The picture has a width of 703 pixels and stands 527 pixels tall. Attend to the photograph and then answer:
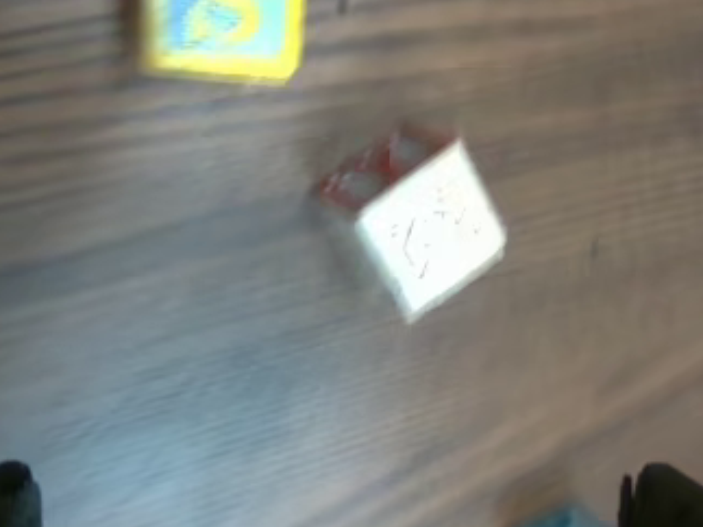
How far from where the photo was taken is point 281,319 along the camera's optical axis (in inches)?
7.45

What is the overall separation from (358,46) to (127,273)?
7.9 centimetres

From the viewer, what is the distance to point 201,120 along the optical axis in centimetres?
16.5

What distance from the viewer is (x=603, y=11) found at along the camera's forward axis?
0.645ft

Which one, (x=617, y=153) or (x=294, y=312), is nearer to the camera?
(x=294, y=312)

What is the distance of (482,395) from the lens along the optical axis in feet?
0.732

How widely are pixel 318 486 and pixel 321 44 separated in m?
0.126

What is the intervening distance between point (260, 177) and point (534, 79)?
0.266ft

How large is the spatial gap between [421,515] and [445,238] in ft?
0.355

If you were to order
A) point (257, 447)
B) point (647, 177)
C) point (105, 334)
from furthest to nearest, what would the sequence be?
point (647, 177) → point (257, 447) → point (105, 334)

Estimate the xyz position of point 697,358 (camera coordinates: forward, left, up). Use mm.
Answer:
(255, -122, -33)

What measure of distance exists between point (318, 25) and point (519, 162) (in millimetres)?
70

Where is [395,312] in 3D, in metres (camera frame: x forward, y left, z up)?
(0.202, -0.012, -0.014)

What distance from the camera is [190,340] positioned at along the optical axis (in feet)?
0.595

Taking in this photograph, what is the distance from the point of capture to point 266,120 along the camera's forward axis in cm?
17.1

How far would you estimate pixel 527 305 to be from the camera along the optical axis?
0.219 m

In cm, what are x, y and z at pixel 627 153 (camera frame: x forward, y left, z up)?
(21.5, -8.3, 3.3)

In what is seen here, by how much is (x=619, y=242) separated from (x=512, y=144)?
54 mm

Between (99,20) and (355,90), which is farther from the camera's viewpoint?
(355,90)

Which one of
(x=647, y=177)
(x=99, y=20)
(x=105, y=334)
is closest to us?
(x=99, y=20)

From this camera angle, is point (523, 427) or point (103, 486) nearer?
point (103, 486)

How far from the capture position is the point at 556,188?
209 mm

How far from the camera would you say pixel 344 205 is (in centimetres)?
16.1
